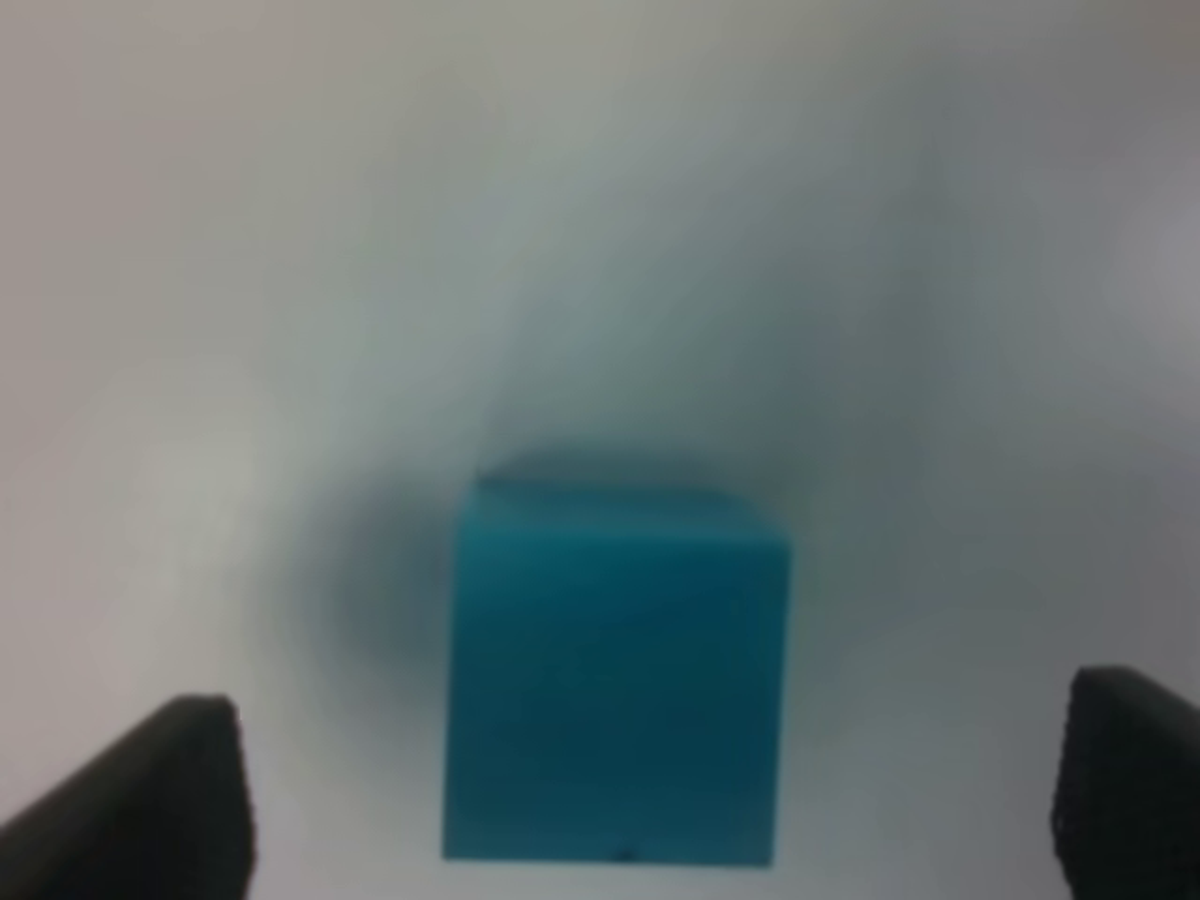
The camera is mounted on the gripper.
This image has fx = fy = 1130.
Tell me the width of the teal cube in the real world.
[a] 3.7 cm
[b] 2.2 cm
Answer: [a]
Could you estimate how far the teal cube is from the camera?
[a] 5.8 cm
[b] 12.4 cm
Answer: [b]
